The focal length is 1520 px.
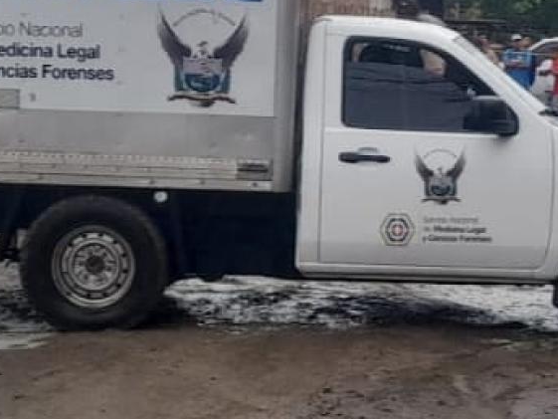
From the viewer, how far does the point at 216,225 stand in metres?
9.48

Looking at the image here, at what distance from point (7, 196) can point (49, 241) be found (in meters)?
0.44

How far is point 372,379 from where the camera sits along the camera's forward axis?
317 inches

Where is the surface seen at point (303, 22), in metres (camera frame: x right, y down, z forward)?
(0.15, -1.16, 9.41)

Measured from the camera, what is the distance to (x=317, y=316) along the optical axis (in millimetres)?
10045

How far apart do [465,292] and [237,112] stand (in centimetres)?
285

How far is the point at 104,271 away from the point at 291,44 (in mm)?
1792

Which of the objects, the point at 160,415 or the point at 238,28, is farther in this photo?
the point at 238,28

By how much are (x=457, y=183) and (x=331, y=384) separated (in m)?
1.67

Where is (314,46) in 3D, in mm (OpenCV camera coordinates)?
(217, -989, 9179)

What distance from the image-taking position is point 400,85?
9.16m

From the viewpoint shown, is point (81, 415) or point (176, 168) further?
point (176, 168)

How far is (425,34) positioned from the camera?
9.21 meters

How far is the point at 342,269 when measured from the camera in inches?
359

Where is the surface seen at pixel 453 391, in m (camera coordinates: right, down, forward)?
(0.90, 0.94, 7.86)

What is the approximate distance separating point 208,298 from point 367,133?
7.35 ft

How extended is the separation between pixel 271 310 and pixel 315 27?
2115 mm

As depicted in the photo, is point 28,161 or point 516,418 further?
point 28,161

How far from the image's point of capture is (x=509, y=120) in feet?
29.5

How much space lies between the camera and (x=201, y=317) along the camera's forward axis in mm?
9930

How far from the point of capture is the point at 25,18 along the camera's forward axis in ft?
29.8
